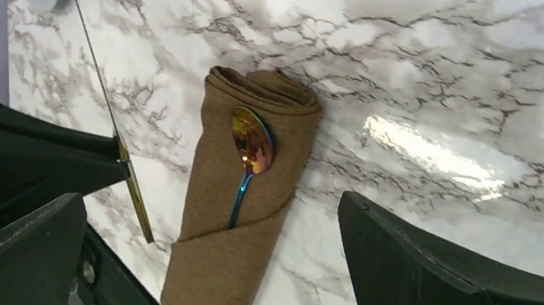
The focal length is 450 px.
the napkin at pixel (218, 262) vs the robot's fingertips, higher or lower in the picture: lower
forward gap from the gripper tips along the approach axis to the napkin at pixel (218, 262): 2.9 inches
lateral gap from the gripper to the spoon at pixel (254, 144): 0.9 inches right
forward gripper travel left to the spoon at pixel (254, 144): 4.3 inches
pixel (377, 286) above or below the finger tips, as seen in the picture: below
